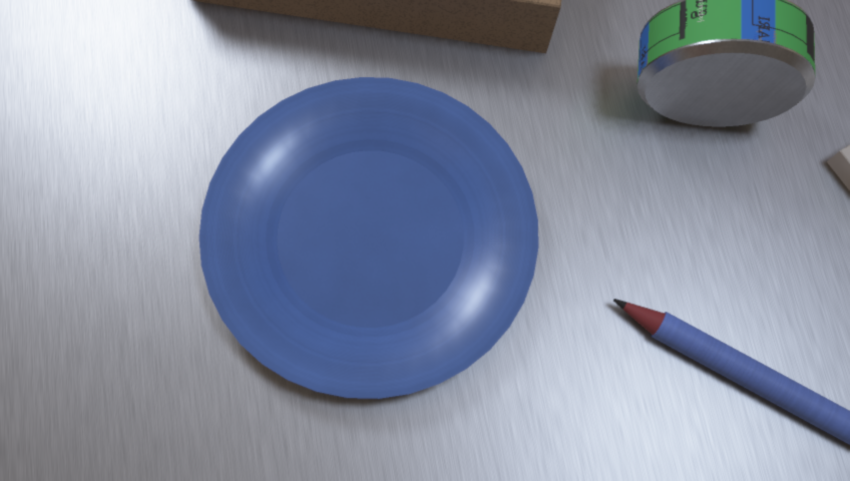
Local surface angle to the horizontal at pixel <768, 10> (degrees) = 9
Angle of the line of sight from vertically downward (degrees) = 18
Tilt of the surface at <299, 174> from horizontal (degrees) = 24
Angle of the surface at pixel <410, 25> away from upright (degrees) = 0
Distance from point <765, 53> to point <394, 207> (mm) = 194
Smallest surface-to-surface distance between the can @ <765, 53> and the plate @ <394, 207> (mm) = 72
